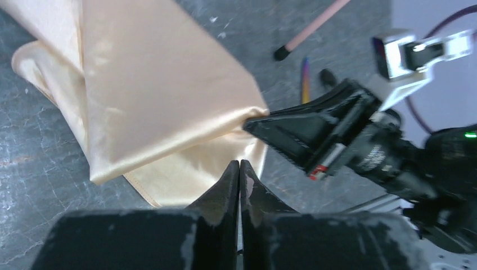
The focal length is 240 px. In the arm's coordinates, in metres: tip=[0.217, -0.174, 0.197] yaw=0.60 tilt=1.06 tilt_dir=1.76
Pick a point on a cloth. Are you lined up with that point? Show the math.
Cloth: pixel (151, 91)
Spot straight below the gripper: (165, 158)
Gap right in the picture ~ -0.014 m
Gap up in the picture ~ 0.070 m
Picture right, in the arm's axes = (cos(yaw), sin(yaw)) = (cos(0.60), sin(0.60)) = (0.825, 0.565)
Picture up, in the arm's axes = (-sin(yaw), cos(yaw)) = (-0.565, 0.825)
Move = gap right * picture right + gap up * picture up = -0.014 * (0.825, 0.565) + 0.070 * (-0.565, 0.825) = (-0.051, 0.050) m
Goal = tip + move = (0.217, -0.174) + (-0.051, 0.050) = (0.166, -0.124) m
Length of the move = sqrt((-0.051)**2 + 0.050**2) = 0.071 m
Lined up (within 0.02 m)? 0.071 >= 0.02, so no
